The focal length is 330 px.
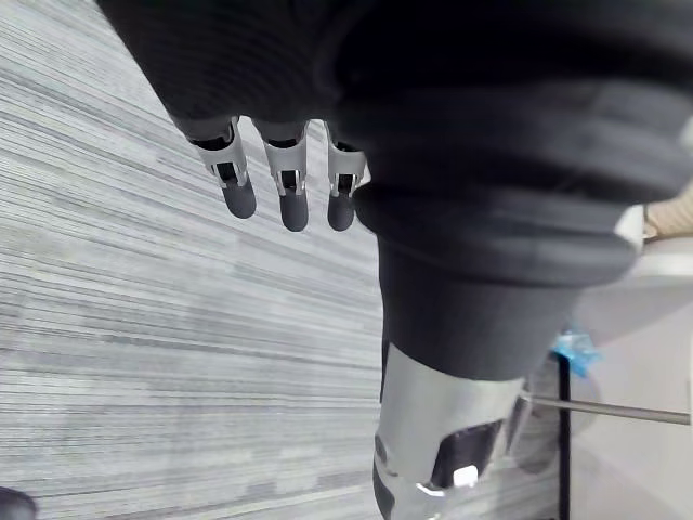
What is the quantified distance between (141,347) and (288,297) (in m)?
0.26

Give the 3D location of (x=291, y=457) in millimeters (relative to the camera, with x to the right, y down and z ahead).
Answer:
(-125, 372, 648)

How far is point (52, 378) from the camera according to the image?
1.439 ft

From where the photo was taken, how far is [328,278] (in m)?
0.74

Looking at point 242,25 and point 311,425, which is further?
point 311,425

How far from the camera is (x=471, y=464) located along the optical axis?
8.1 centimetres

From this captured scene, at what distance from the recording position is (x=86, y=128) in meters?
0.48

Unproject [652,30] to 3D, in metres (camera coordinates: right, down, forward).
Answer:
(0.039, -0.031, 0.042)

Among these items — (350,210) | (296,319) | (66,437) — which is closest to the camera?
(350,210)

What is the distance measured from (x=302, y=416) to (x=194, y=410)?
0.21 metres

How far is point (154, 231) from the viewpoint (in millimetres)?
530

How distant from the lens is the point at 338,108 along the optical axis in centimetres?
6.3

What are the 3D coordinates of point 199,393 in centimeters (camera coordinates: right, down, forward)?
(-26.2, 20.9, 55.3)

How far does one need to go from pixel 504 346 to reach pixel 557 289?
15mm

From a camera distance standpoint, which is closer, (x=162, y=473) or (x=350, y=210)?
(x=350, y=210)

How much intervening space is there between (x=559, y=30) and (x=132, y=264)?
0.59 m

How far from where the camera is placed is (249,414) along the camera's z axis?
603 millimetres

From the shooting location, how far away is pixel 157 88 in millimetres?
84

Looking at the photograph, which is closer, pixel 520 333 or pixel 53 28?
pixel 520 333

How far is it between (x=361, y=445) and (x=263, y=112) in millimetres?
812

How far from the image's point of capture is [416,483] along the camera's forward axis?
0.08m

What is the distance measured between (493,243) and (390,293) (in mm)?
25

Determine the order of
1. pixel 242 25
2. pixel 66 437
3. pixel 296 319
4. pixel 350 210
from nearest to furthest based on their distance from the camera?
pixel 242 25 < pixel 350 210 < pixel 66 437 < pixel 296 319
